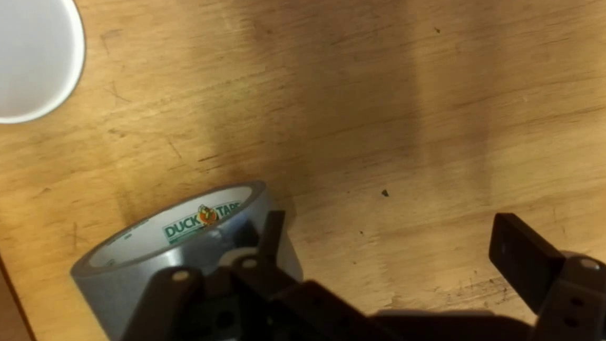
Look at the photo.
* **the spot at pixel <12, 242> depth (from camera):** 230mm
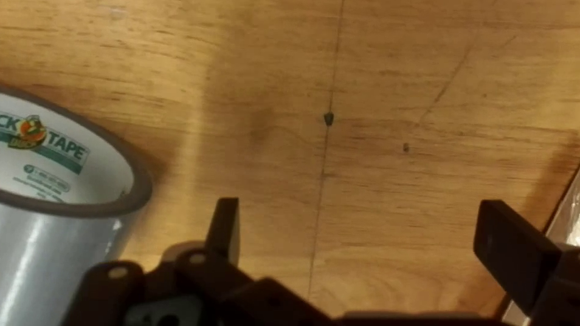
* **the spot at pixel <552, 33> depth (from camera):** 214mm
